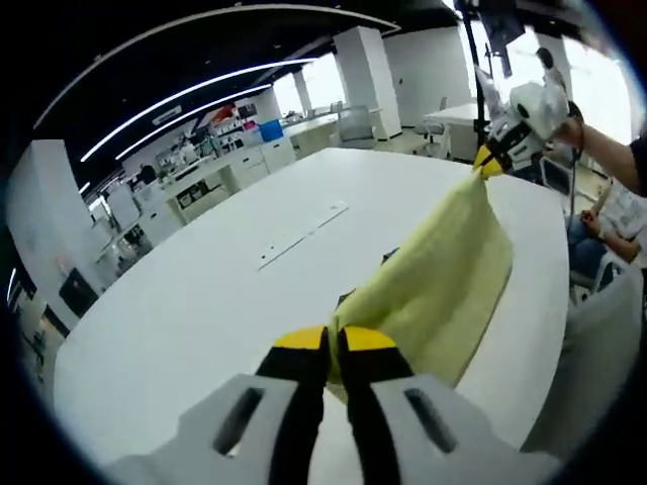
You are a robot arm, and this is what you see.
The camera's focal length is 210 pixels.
How far is the surface at (292, 295) from where the picture was taken, in metres? Number only.
Answer: 0.37
farther from camera: the surface at (412, 77) or the surface at (239, 93)?
Answer: surface at (239, 93)
Would you say the surface at (259, 299) lies more than 0.3 metres from where the camera is? Answer yes or no.
Answer: Yes
